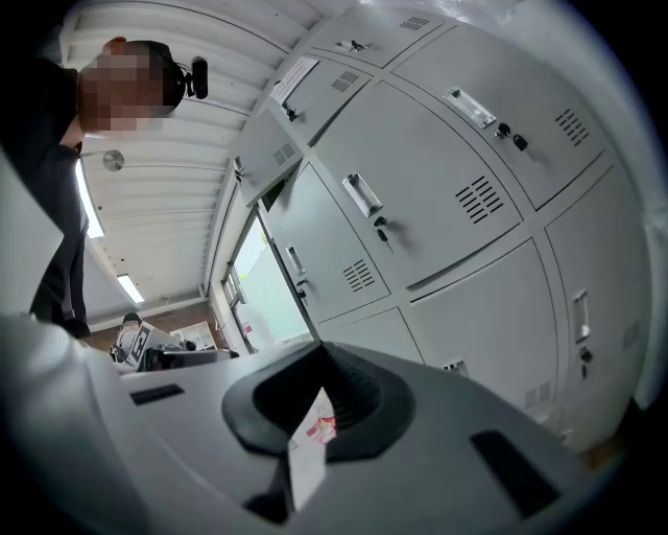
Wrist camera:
Q1. Compared to the point at (430, 138), how much farther from the lens is the point at (236, 215)? Reply in plain English.
A1. The camera's distance to the point at (236, 215) is greater than its distance to the point at (430, 138) by 177.8 cm.

Q2. Please report the distance between the lens and the lockers seen at (438, 199). Reply in plain English.
A2. In this image, the depth of the lockers seen at (438, 199) is roughly 23.7 cm.

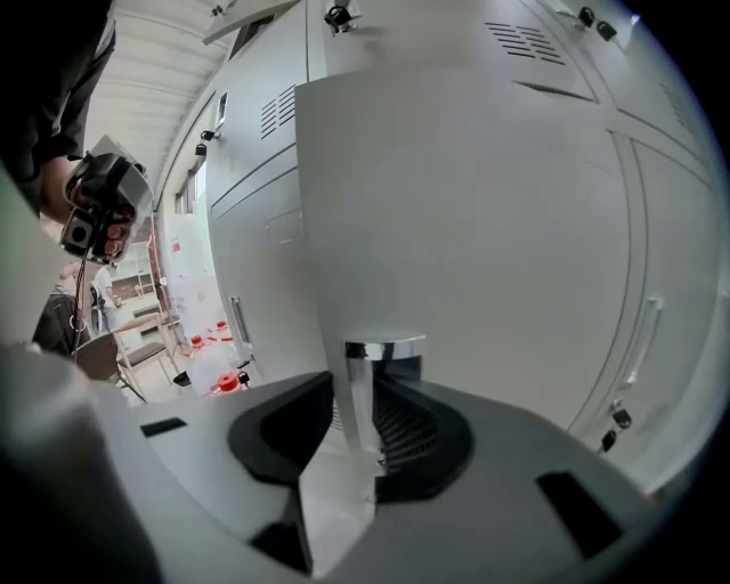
Q3. Compared to the pale grey metal locker door seen at (457, 205), how much farther from the lens is the point at (209, 297)? Reply in plain English.
A3. The camera's distance to the point at (209, 297) is greater than its distance to the pale grey metal locker door seen at (457, 205) by 94.7 cm.

Q4. Please report the distance between the lens and the point at (486, 286). Reply in plain English.
A4. In this image, the depth of the point at (486, 286) is roughly 9.4 cm.

